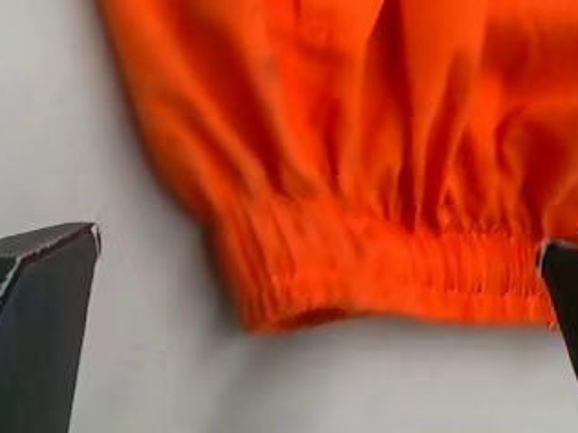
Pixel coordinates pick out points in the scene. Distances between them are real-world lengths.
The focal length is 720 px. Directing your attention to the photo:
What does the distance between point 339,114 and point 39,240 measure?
0.292 feet

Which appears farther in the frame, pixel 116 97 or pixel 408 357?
pixel 408 357

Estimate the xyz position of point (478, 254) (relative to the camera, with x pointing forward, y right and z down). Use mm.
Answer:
(188, 49, 10)

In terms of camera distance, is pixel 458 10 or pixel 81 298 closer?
pixel 81 298

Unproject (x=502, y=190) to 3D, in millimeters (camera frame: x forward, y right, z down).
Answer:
(195, 57, -7)

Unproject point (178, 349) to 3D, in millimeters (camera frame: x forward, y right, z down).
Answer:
(137, -21, 25)

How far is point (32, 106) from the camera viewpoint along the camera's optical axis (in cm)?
12.8

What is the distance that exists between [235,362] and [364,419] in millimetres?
38

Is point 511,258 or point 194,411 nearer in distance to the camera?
point 194,411

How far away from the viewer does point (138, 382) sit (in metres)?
0.132

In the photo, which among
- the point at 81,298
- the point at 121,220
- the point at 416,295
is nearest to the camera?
the point at 81,298

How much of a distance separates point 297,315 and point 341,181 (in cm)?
3.2

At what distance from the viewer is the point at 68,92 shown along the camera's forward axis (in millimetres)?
133

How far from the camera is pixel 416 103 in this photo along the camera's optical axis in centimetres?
17.1

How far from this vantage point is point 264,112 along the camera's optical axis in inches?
5.74

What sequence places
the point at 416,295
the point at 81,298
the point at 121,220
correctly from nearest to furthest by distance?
the point at 81,298 → the point at 121,220 → the point at 416,295

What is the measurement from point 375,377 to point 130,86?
8.5 cm

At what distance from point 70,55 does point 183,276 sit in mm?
47

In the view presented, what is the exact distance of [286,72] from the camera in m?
0.156

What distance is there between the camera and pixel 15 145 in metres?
0.125

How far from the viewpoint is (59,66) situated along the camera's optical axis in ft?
0.434

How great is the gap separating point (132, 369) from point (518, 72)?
13.0 centimetres

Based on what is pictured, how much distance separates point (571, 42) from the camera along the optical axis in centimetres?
19.8
